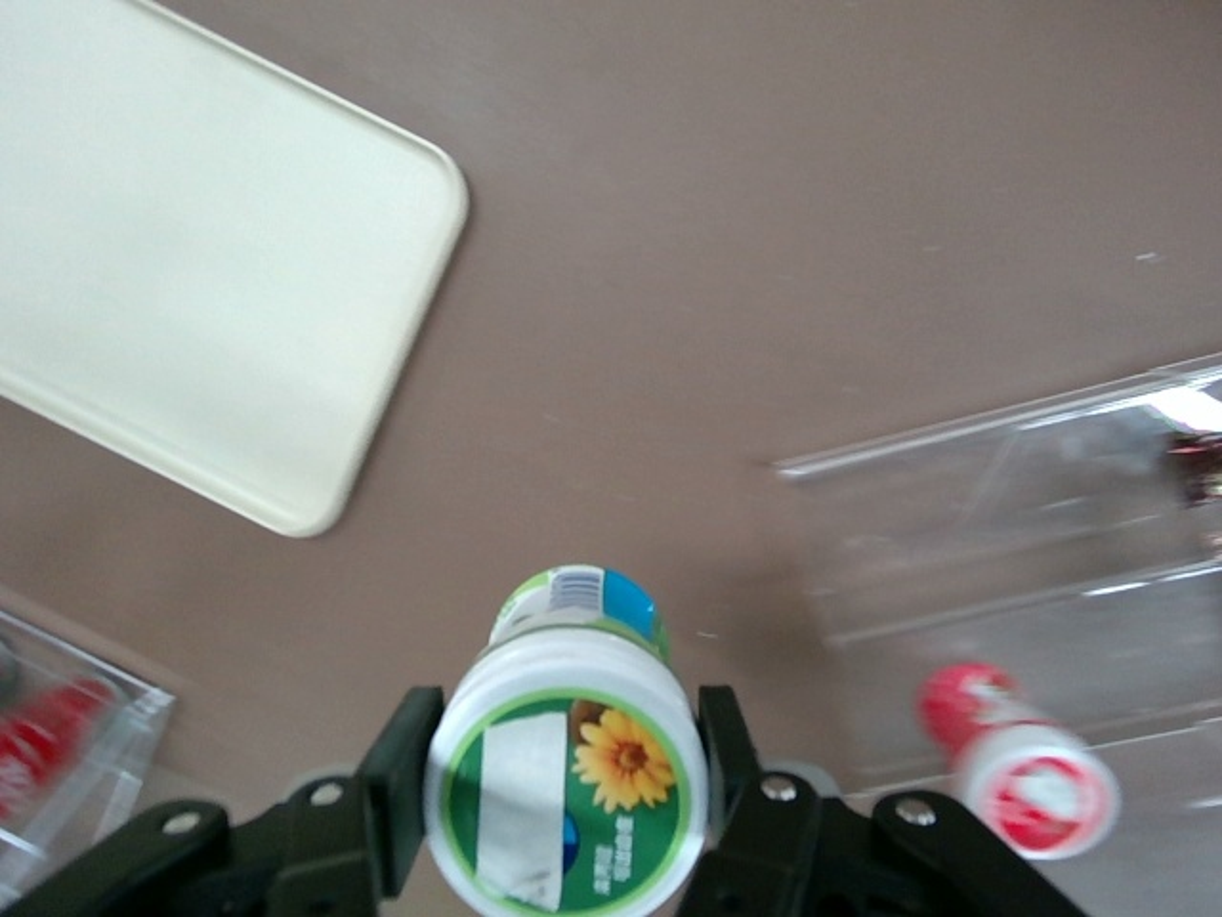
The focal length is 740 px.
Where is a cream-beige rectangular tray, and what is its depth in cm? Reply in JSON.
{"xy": [226, 239], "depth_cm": 46.3}
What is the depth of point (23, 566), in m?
0.514
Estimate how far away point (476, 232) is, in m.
0.453
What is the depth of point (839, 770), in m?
0.497
